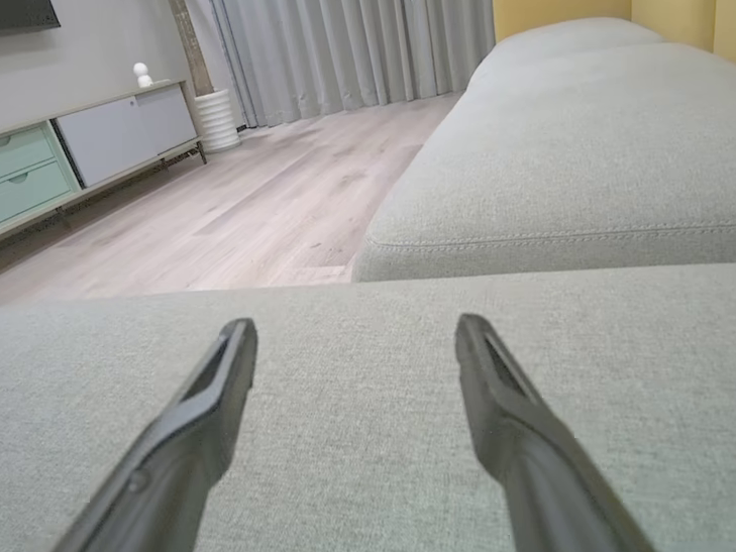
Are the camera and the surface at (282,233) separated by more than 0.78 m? yes
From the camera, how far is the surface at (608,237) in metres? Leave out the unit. 0.5
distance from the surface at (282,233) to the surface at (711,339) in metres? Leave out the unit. 1.5
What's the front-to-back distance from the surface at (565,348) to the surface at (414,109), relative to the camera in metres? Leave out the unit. 2.8
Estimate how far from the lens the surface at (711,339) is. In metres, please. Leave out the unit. 0.2
